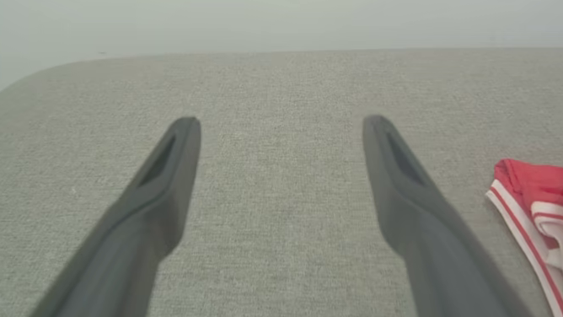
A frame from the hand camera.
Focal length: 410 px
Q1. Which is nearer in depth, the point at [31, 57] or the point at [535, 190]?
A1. the point at [535, 190]

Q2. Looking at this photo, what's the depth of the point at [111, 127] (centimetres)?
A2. 36.6 cm

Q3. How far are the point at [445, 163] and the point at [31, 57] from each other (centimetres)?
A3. 73.5 cm

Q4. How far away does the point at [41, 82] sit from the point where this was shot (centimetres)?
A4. 47.9 cm

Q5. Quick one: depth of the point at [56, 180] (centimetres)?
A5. 31.4 cm

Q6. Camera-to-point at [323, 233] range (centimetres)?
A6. 25.6 cm

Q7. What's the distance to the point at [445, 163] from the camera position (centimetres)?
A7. 29.3 cm

